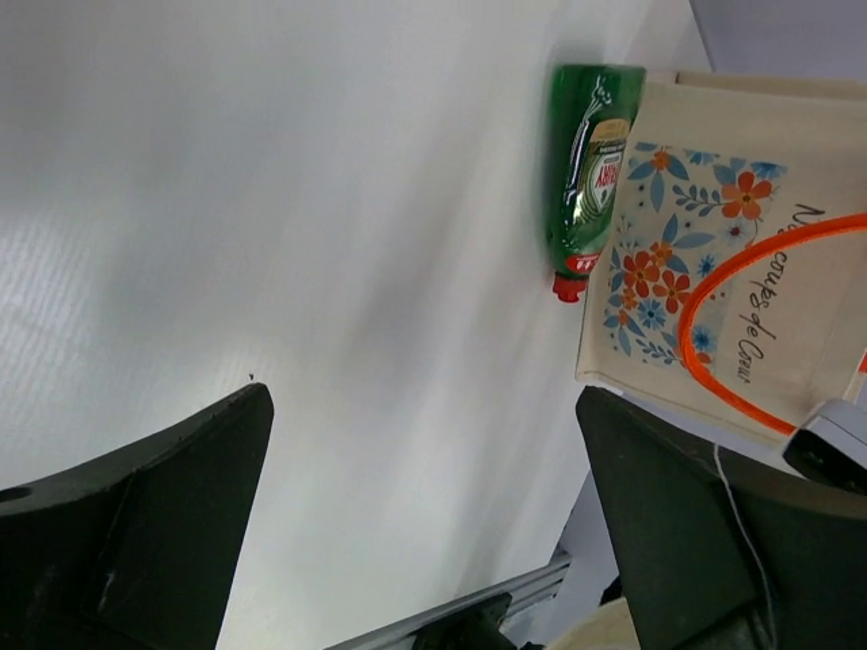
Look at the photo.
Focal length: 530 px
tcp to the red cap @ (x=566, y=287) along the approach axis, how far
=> Around 26.9 centimetres forward.
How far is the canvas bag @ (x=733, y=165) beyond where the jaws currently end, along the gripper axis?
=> 31.6 centimetres or so.
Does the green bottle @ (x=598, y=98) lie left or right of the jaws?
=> Right, as far as I can tell.
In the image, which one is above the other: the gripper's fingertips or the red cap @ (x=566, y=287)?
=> The red cap @ (x=566, y=287) appears above the gripper's fingertips in the image.
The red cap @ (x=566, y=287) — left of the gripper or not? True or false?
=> False.
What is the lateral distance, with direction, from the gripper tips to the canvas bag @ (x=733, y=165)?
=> About 25.4 centimetres right.
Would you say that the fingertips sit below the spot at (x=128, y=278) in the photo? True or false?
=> True.
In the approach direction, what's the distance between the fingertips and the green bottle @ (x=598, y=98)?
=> Looks like 30.8 centimetres.
